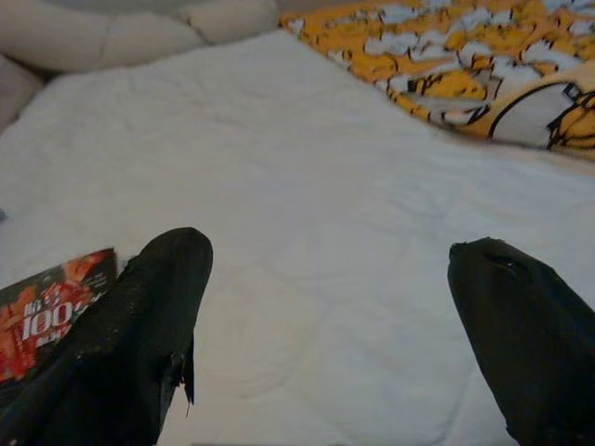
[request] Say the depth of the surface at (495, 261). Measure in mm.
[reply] I'd say 83 mm.
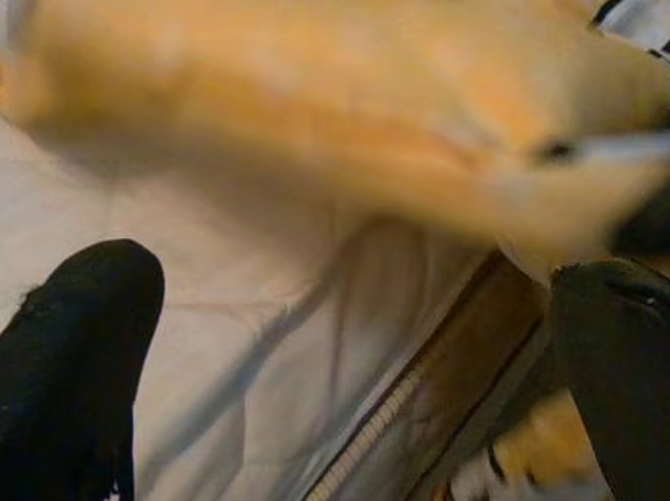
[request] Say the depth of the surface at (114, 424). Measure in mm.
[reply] I'd say 79 mm.
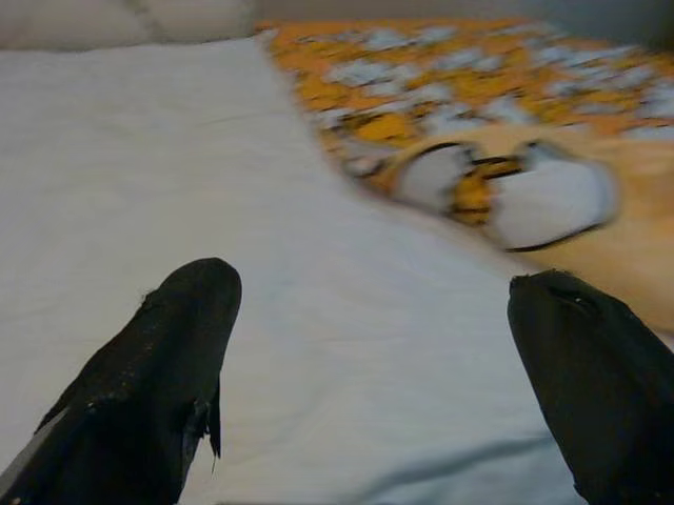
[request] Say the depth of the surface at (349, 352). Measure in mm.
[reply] I'd say 337 mm.
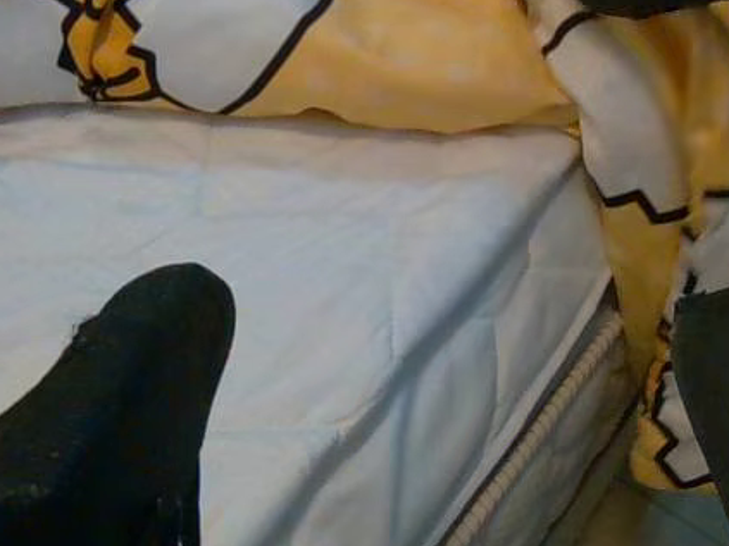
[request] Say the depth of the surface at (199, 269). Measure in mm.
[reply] I'd say 98 mm.
